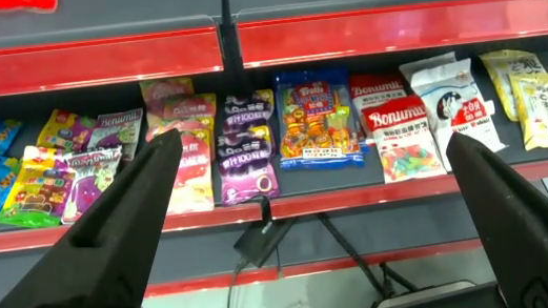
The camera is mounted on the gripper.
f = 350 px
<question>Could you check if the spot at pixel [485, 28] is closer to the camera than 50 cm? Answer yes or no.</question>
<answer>Yes.</answer>
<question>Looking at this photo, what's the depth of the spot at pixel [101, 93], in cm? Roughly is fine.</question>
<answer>78 cm.</answer>
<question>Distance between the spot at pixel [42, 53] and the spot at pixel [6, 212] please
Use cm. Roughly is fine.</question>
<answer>55 cm.</answer>
